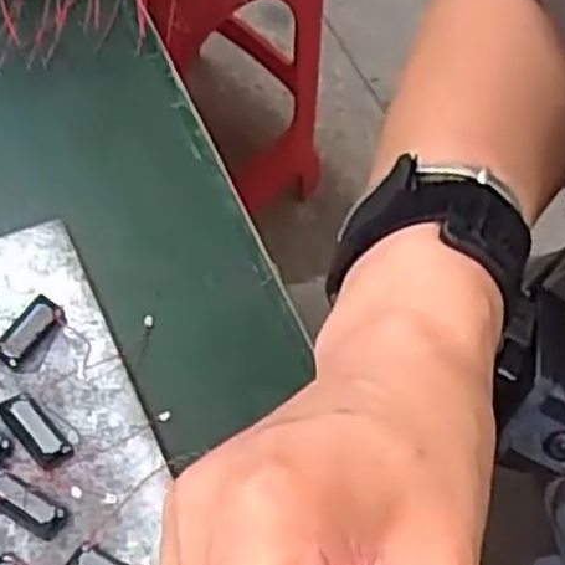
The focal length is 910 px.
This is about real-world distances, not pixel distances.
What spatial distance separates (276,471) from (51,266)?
15.8 centimetres

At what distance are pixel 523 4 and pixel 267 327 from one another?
14.4 cm

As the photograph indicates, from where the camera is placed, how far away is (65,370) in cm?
29.7

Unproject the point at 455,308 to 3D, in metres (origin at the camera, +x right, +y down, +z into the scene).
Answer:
(0.047, 0.008, 0.255)

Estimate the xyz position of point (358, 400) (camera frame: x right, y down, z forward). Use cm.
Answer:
(1.8, 2.9, 22.0)

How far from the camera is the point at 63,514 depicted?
0.882ft

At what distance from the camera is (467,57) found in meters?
0.347

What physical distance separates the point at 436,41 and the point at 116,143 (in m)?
0.128

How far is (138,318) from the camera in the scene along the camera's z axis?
12.44 inches

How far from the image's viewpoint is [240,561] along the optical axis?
18.0cm

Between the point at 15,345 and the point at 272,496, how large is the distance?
14.1 centimetres

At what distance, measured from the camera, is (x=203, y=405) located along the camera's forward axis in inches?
11.90

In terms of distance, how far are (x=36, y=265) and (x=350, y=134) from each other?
1036mm

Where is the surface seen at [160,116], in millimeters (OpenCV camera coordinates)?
(-49, -66, 371)

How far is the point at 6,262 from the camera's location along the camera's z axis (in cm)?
31.8

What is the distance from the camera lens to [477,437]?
220mm

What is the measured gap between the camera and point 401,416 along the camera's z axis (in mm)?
216
